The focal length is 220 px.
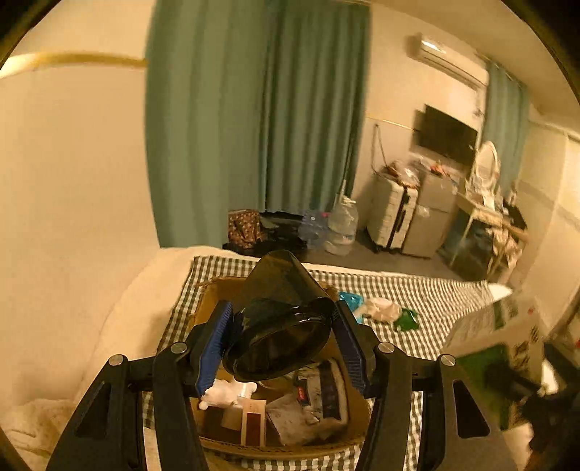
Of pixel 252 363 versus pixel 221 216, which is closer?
pixel 252 363

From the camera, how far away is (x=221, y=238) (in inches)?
52.14

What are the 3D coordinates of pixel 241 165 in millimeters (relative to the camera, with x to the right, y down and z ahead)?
(-290, -609, 1549)

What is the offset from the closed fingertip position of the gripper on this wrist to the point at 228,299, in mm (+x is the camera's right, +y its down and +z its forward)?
(-92, 57, 255)

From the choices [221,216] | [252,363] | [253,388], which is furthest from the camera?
[221,216]

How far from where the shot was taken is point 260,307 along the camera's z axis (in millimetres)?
107

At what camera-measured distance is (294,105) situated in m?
1.680

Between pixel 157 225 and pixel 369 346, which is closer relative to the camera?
pixel 369 346

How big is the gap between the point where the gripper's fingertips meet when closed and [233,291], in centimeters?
26.2

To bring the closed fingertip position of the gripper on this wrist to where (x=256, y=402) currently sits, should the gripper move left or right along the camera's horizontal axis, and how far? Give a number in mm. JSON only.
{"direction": "left", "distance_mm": 31}

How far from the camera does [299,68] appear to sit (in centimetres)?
147.8

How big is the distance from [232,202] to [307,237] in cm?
63.1

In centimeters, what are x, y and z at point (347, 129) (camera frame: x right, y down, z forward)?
(59.2, -105.2, 172.0)

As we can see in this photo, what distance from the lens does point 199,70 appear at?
625 millimetres

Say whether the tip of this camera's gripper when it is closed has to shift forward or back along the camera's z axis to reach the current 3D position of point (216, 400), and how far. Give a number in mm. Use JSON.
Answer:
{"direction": "forward", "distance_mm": 130}

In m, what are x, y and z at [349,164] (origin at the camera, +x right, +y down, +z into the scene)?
(0.638, -0.772, 1.897)

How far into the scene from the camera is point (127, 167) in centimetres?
39.9

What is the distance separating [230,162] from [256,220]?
22.76 inches

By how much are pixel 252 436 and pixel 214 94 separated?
1145mm

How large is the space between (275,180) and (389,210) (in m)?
1.075

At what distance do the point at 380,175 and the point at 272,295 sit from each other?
6.472 ft

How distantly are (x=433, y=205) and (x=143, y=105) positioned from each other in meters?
1.987

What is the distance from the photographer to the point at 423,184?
1475mm

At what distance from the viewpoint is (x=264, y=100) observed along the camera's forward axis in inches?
64.08

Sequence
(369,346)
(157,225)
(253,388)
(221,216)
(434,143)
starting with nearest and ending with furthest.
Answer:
(369,346), (253,388), (157,225), (221,216), (434,143)

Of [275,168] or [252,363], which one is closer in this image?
[252,363]

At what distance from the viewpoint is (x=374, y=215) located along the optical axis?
185.9 cm
